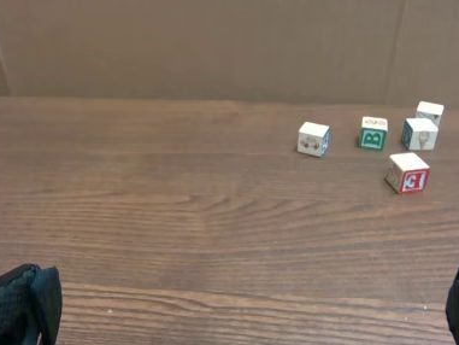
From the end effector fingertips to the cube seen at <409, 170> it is 345 mm.
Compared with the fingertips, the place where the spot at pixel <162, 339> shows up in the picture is lower.
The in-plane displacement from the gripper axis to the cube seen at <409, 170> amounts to 170 mm right and 121 mm down.
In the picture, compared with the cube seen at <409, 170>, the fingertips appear lower.
